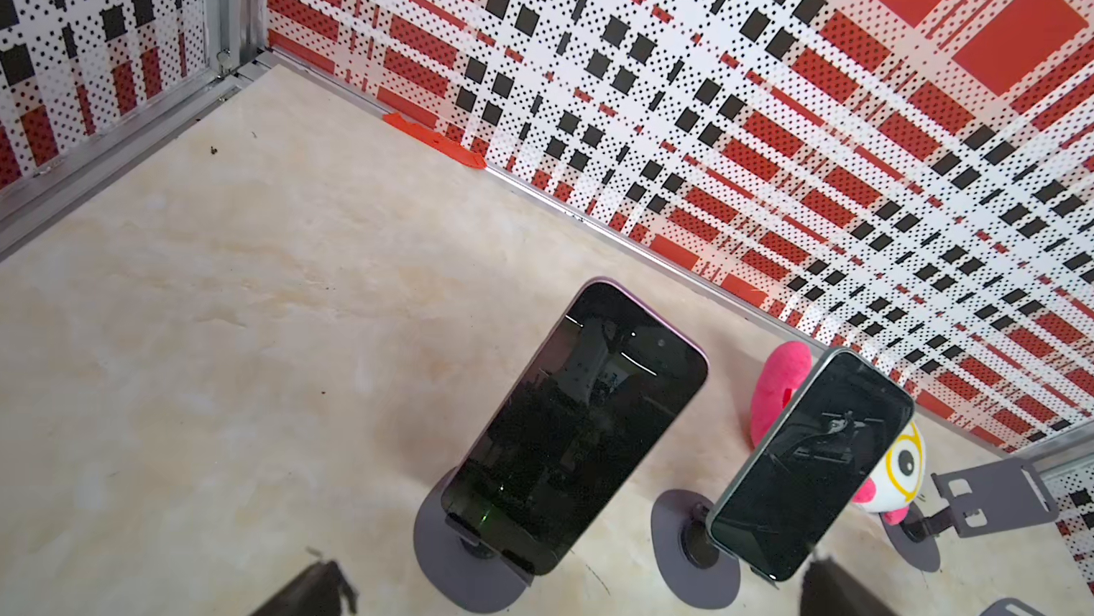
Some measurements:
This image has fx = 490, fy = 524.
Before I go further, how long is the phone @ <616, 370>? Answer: About 14.6cm.
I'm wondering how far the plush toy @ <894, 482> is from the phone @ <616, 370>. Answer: Roughly 37.6cm.
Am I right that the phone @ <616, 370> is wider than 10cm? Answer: No
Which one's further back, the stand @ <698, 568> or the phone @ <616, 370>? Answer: The stand.
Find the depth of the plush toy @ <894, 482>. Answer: Estimated at 45.0cm.
